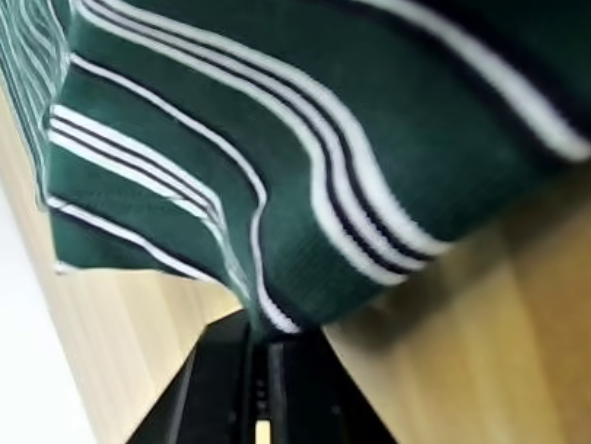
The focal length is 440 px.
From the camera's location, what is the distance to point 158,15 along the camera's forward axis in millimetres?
77

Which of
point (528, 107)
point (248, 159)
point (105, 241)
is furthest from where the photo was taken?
point (105, 241)

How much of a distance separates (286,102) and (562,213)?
43 mm

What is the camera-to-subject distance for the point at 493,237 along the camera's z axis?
0.231ft

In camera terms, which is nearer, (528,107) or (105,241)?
(528,107)

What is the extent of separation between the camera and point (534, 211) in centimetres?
6.7

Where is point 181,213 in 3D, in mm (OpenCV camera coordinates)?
(-26, -2, 100)

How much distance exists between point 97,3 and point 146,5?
1.2 centimetres

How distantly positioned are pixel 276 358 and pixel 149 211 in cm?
5.5

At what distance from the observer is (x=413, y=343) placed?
0.09 metres

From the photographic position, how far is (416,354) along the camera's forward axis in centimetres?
8.6

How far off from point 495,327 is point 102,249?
0.316ft

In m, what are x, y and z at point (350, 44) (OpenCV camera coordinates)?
(0.007, -0.024, 0.064)

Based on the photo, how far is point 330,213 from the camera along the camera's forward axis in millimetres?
68

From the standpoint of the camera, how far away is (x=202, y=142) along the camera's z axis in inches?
3.35

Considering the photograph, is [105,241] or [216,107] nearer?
[216,107]

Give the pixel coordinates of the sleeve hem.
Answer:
(261, 254)

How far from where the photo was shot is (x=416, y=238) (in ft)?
0.21
